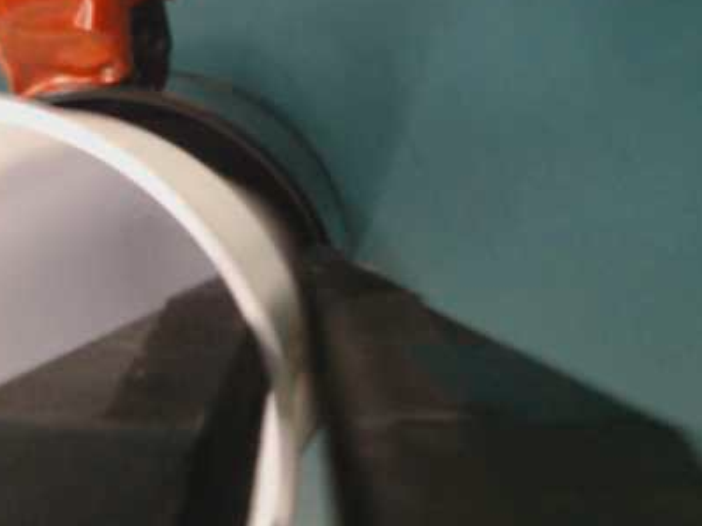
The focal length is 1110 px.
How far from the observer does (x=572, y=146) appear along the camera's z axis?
224mm

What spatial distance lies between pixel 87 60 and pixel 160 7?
0.100 ft

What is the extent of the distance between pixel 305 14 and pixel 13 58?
0.07 m

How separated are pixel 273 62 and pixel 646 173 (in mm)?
79

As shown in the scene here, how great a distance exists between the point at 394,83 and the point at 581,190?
0.04 metres

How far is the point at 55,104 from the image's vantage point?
0.16 metres

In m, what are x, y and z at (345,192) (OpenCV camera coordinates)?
(-0.001, -0.014, 0.228)

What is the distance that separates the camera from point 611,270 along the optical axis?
0.23 metres

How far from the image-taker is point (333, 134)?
0.23 m

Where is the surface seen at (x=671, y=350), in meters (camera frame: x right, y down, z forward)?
(0.068, 0.019, 0.234)

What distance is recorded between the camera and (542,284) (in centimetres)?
23.1

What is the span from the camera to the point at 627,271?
230 mm

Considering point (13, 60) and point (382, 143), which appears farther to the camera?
point (382, 143)

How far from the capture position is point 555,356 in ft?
0.77

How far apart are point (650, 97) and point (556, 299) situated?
45mm

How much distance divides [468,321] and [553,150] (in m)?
0.04

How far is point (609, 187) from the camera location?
8.91 inches

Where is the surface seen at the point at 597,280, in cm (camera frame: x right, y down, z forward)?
(5.1, 0.4, 23.1)

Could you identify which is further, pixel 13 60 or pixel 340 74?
pixel 340 74

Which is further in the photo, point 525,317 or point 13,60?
point 525,317

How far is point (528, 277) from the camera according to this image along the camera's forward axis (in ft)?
0.76
